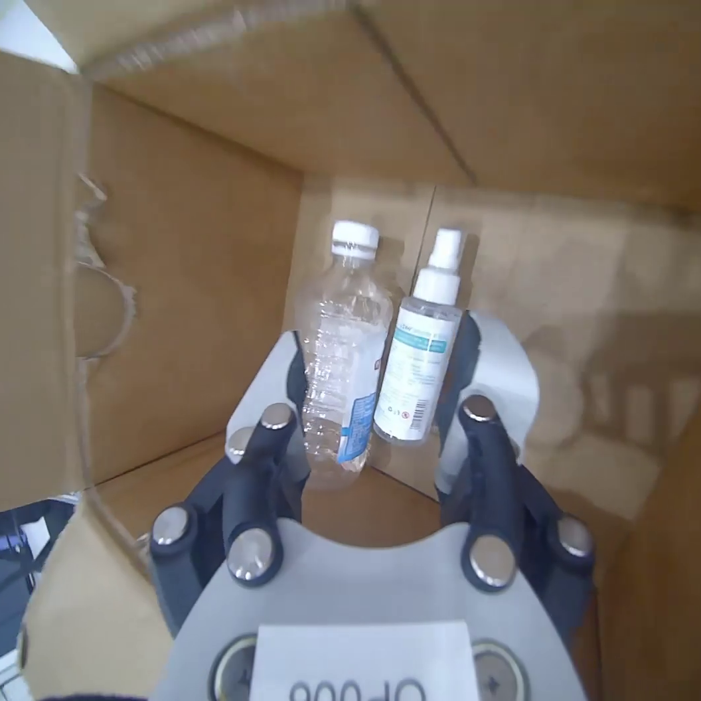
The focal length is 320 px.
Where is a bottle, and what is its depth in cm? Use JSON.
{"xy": [428, 317], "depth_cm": 18.6}
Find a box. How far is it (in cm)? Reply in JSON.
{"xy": [623, 164], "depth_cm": 11.7}
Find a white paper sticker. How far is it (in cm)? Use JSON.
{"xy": [413, 660], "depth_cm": 4.5}
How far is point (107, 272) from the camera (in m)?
0.17
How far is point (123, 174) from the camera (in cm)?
15.6
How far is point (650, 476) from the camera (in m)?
0.16
